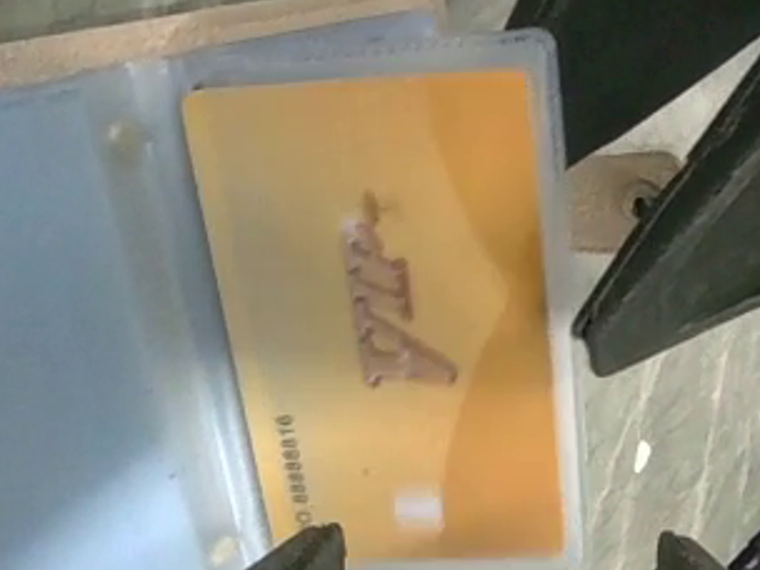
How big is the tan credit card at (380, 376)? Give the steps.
Real span ~ 7.9 cm
Opposite edges: (356, 79), (395, 557)
Span in pixels = sqrt((395 - 356)**2 + (557 - 79)**2) = 480 px
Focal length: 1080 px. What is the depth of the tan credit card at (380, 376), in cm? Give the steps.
Distance = focal length * real span / span in pixels = 1080 * 7.9 / 480 = 17.8 cm
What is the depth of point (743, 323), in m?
0.372
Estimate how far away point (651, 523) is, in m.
0.342
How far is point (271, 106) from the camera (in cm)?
16.1
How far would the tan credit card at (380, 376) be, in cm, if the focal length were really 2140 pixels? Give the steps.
Distance = focal length * real span / span in pixels = 2140 * 7.9 / 480 = 35.2 cm
